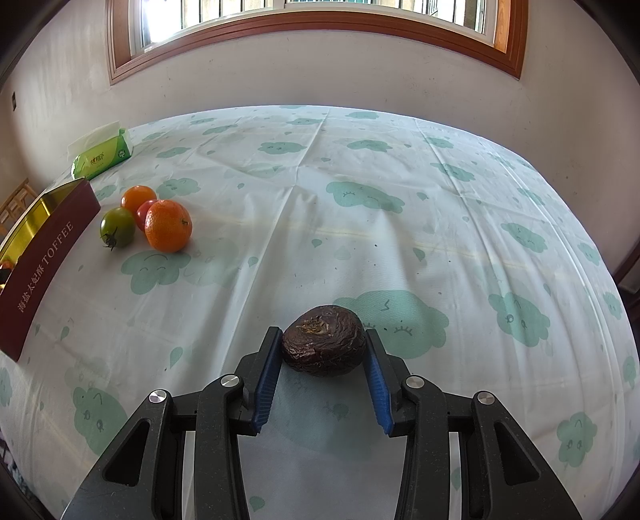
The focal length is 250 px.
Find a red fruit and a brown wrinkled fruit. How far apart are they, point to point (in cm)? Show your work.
Red fruit: pixel (141, 215), depth ≈ 16.4 cm
Brown wrinkled fruit: pixel (325, 342), depth ≈ 9.8 cm
Gap across the image ≈ 17.2 cm
Depth gap = 16.4 − 9.8 = 6.6 cm
Total distance = √(gap across the image² + depth gap²) = √(17.2² + 6.6²) = 18.4 cm
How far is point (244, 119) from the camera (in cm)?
39.0
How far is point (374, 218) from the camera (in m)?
0.194
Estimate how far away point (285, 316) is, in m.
0.136
